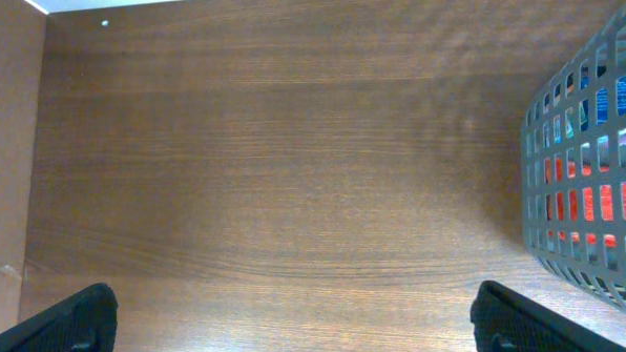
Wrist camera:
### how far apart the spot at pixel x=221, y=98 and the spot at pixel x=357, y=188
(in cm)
About 24.2 centimetres

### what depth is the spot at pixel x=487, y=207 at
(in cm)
About 43.0 centimetres

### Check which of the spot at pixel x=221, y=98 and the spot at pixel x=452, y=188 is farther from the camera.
The spot at pixel x=221, y=98

